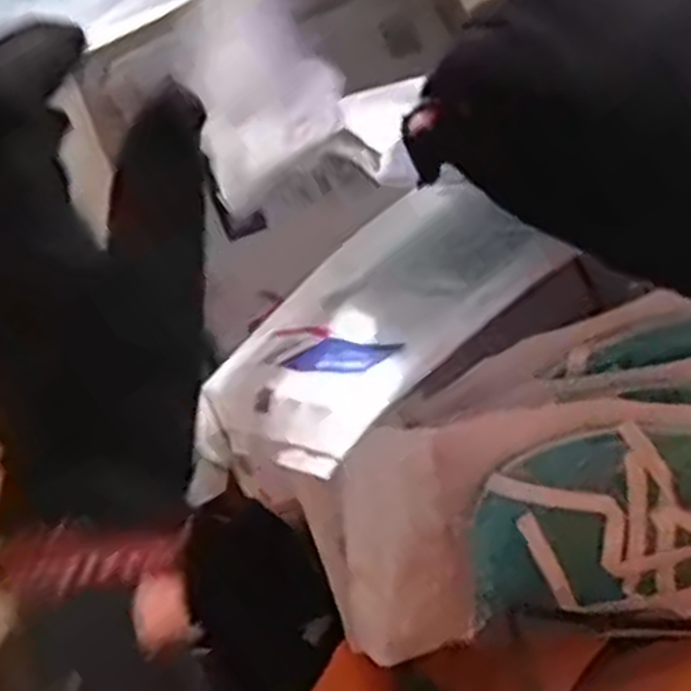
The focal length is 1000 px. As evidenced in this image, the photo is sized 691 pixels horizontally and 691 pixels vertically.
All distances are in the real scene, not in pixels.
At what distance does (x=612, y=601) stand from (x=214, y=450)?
0.18 m

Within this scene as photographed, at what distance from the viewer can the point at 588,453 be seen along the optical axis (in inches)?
15.27

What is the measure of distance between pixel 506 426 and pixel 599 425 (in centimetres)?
3.7

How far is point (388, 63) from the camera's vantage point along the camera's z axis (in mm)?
567

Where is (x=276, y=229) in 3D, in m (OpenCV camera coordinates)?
(-0.037, -0.062, 0.543)

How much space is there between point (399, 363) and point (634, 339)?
10.6cm

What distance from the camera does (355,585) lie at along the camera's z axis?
1.426 ft

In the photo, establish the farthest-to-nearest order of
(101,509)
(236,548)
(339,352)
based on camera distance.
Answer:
1. (236,548)
2. (339,352)
3. (101,509)

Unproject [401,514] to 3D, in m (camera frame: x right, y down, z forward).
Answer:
(0.022, 0.067, 0.392)

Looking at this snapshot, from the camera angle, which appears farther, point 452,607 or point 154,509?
point 452,607

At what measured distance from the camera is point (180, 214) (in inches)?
12.84

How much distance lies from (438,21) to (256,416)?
0.29 meters

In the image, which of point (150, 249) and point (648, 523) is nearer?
point (150, 249)

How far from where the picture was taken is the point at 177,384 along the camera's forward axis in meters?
0.33

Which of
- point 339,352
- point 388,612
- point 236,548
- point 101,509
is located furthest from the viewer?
point 236,548

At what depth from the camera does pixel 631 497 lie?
39.6cm

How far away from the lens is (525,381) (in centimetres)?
40.1

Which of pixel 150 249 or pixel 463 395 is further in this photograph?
pixel 463 395

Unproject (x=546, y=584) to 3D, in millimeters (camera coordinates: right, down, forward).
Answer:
(83, 99, 407)

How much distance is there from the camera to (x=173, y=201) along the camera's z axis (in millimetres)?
325

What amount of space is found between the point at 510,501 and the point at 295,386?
9.9 centimetres

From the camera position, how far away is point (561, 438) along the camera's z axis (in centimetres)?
38.6

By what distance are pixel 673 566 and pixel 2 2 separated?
38.3cm
